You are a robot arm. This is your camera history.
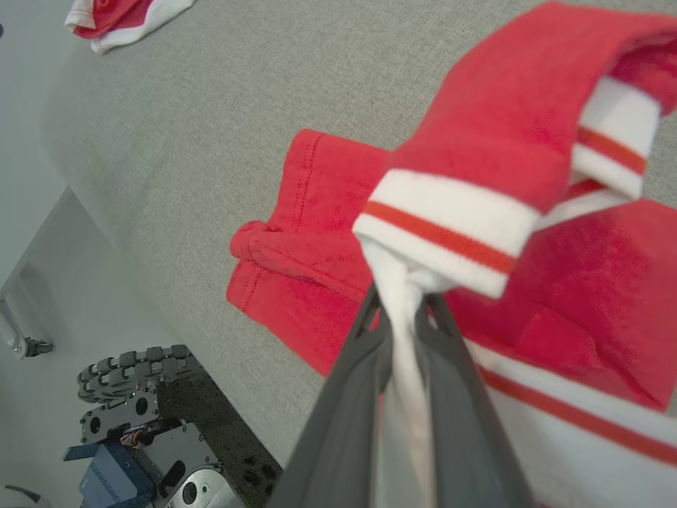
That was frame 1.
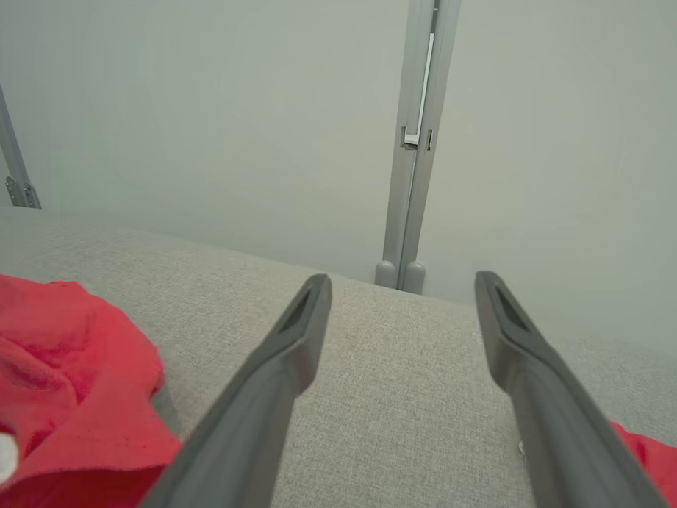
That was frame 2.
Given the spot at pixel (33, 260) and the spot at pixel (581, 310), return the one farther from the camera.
The spot at pixel (581, 310).

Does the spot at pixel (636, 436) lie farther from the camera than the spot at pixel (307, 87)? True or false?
False.

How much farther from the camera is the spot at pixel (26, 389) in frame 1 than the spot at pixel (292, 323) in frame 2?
33.3 inches.

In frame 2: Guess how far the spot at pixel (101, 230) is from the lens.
About 20.0 inches.

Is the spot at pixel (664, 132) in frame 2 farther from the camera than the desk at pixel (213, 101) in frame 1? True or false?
True.

